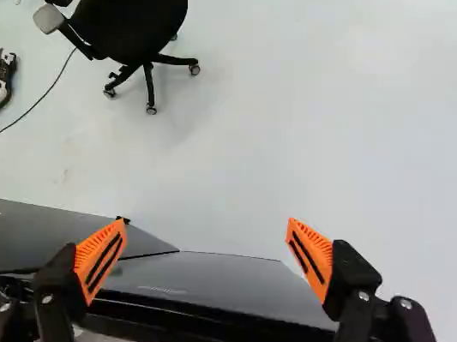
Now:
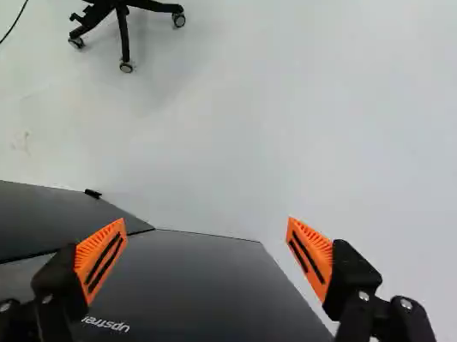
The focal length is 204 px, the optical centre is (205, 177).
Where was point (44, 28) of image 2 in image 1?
[82, 82]
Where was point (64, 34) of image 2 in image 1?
[99, 87]
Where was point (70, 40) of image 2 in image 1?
[105, 91]
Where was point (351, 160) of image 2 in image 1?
[360, 180]
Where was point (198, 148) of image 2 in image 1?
[216, 176]
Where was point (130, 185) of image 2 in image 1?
[156, 211]
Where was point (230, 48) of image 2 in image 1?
[239, 89]
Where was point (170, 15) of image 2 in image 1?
[187, 66]
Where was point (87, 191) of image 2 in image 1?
[117, 218]
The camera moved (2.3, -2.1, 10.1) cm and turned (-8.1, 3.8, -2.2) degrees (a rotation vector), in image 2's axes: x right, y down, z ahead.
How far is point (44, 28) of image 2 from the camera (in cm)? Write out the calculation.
Match in image 1: (82, 82)
Lens distortion: too large to triangulate
Estimated depth ~ 125.8 cm
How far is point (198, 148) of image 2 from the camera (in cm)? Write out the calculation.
Match in image 1: (216, 176)
Lens distortion: small
With the camera's turn undone = (216, 176) rotated by (8.1, -3.8, 2.2) degrees = (203, 147)
Disparity in x = 203 - 198 = 5 px, too small to triangulate
Estimated depth ~ 98.6 cm
